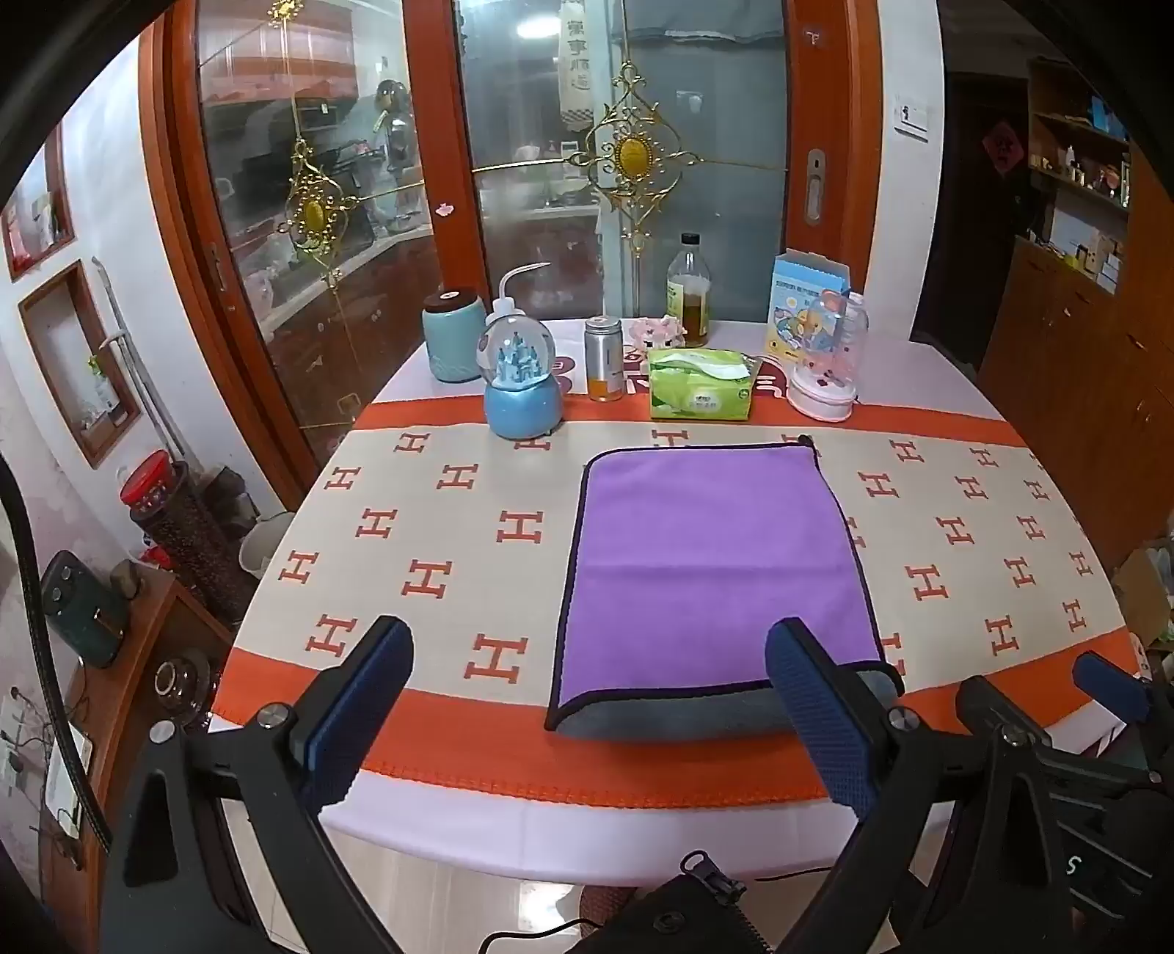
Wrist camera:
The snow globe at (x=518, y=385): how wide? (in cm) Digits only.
8.2

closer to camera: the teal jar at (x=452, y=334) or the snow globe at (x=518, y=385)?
snow globe

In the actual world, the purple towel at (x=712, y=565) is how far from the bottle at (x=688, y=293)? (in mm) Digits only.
483

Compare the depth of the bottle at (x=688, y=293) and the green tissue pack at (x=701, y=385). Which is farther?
bottle

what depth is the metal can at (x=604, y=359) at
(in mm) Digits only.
596

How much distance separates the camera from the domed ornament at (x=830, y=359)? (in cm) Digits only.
53.5

